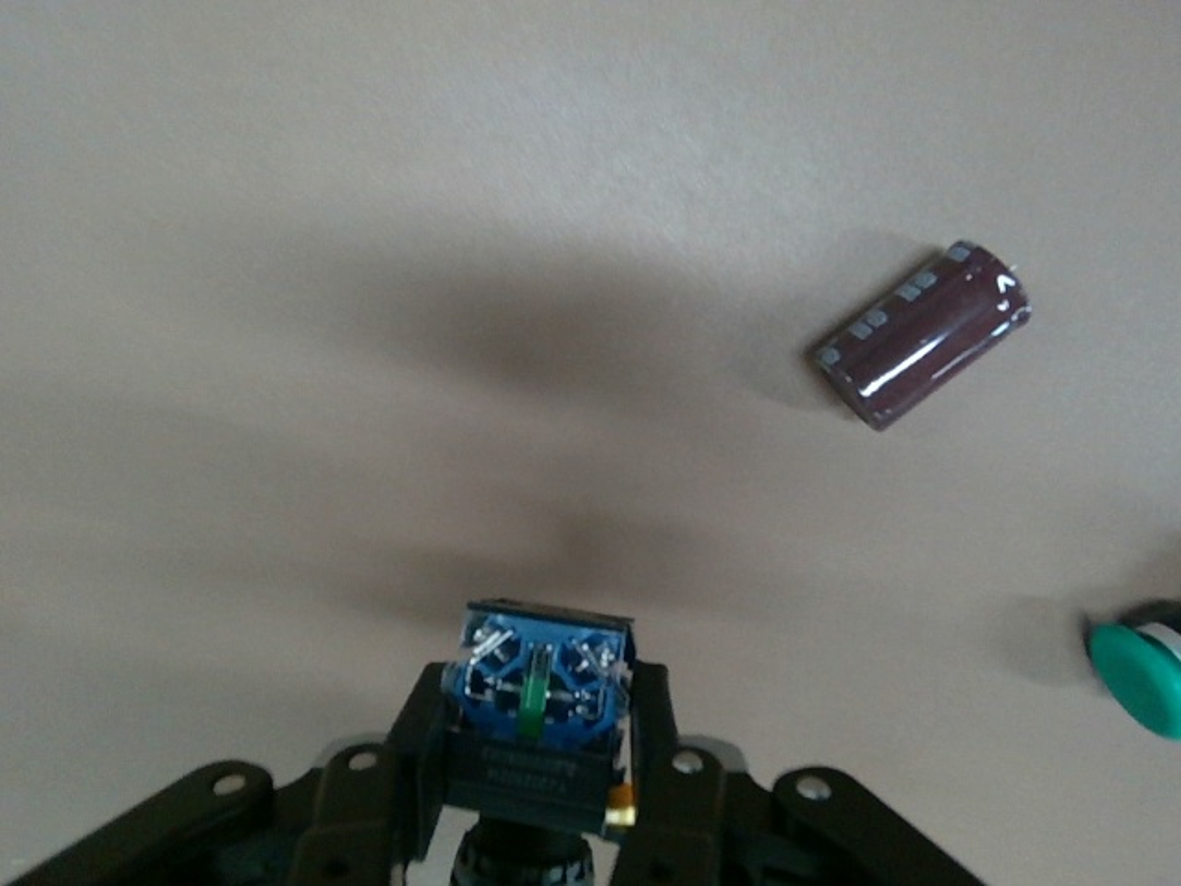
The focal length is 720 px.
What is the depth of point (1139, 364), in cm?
22.1
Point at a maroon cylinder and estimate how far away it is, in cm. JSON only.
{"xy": [918, 336], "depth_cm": 19.3}
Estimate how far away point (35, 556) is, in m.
0.242
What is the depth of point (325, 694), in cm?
25.6
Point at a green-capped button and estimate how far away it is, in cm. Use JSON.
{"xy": [1145, 676], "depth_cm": 22.5}
